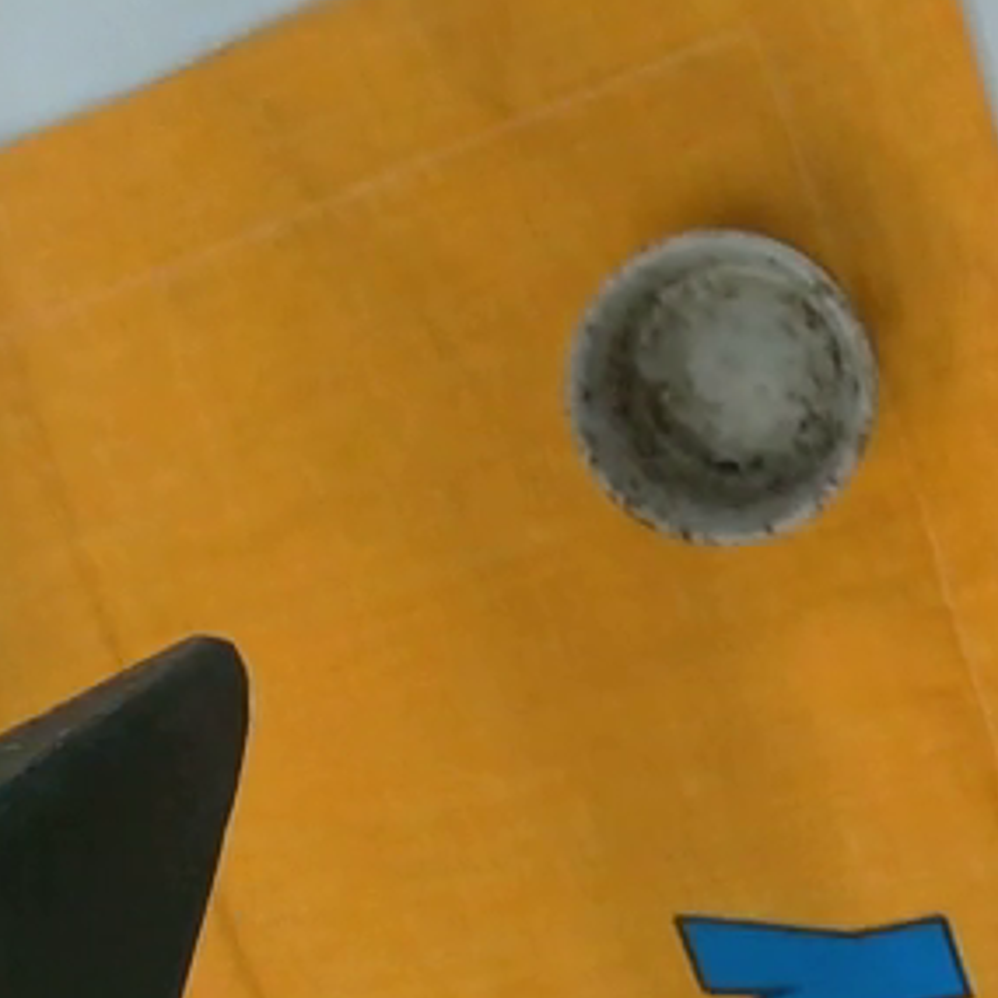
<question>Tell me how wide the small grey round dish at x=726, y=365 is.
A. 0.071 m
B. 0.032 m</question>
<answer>A</answer>
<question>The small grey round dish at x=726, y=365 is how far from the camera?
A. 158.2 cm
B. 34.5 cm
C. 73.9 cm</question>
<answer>B</answer>
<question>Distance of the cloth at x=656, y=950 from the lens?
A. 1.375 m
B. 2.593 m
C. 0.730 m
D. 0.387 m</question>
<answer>D</answer>
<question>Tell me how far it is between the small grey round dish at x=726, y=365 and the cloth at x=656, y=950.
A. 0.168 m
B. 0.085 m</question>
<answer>A</answer>
